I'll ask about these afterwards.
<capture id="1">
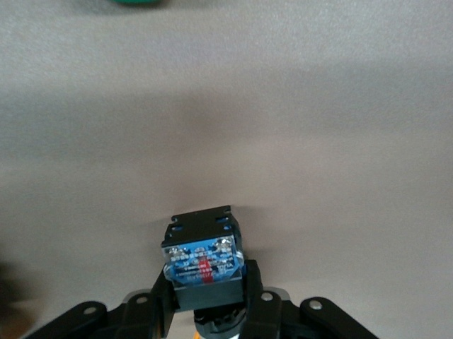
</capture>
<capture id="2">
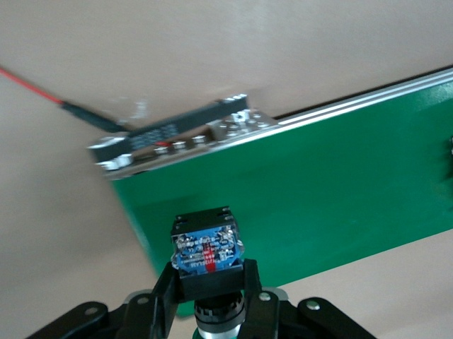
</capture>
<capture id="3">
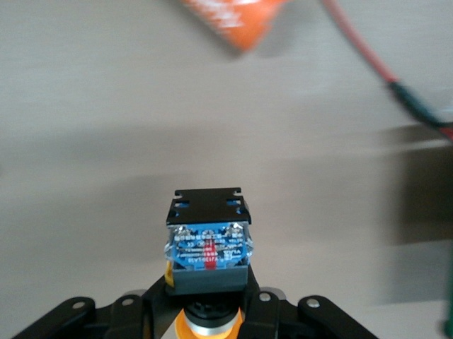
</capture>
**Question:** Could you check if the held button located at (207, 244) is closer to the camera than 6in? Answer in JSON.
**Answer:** {"result": true}

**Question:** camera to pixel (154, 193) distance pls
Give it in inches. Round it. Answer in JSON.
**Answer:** {"result_in": 10}

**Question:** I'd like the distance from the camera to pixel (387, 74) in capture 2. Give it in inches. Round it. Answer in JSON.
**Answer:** {"result_in": 11}

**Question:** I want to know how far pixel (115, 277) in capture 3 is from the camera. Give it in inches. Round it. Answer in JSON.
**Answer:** {"result_in": 11}

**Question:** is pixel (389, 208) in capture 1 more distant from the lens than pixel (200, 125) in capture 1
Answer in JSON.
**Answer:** {"result": true}

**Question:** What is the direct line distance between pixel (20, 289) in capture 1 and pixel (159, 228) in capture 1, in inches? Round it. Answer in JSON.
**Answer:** {"result_in": 4}

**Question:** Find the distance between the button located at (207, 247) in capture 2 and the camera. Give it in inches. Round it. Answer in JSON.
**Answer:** {"result_in": 5}

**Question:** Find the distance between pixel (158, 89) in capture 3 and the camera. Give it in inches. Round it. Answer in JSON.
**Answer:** {"result_in": 9}

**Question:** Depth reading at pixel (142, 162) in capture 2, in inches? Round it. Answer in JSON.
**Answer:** {"result_in": 8}

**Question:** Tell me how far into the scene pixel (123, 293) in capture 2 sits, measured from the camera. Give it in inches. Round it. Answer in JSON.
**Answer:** {"result_in": 13}

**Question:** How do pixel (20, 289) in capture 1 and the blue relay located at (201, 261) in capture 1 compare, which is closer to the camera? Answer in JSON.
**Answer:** {"result": "blue relay located at (201, 261) in capture 1"}

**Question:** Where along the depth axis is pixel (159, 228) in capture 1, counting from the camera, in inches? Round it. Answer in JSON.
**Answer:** {"result_in": 6}

